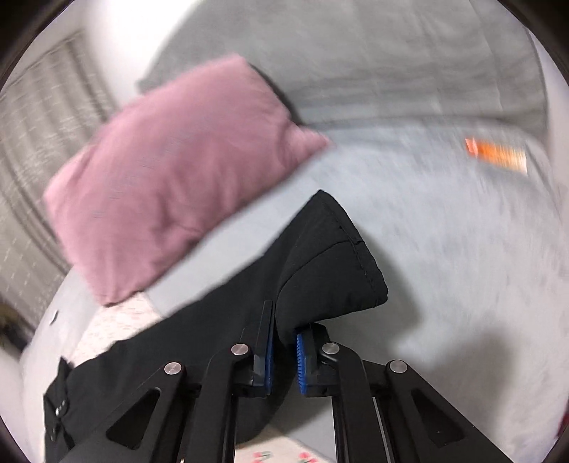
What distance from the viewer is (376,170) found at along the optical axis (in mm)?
310

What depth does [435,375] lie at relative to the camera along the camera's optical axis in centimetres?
12.5

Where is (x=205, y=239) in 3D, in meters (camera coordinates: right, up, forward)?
(-0.139, 0.016, 0.363)

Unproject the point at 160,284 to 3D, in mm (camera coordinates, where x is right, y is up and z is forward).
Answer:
(-220, -64, 336)

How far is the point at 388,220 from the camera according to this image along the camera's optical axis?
0.244 metres

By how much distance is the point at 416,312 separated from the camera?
0.168 m

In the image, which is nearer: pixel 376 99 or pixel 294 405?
pixel 294 405

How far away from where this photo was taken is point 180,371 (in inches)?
2.55

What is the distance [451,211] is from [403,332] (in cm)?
17.1

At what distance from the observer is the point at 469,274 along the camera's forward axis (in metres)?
0.163

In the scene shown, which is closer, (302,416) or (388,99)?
(302,416)

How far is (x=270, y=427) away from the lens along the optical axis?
0.145 metres

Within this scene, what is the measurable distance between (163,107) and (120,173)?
0.145 m

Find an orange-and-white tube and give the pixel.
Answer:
(496, 156)

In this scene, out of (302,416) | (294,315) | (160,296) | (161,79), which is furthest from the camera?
(161,79)

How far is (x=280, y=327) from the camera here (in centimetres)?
10.3

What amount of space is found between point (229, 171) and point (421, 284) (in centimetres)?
33.3

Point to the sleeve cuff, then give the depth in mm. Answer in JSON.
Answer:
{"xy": [334, 263], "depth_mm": 120}

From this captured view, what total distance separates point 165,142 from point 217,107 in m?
0.111
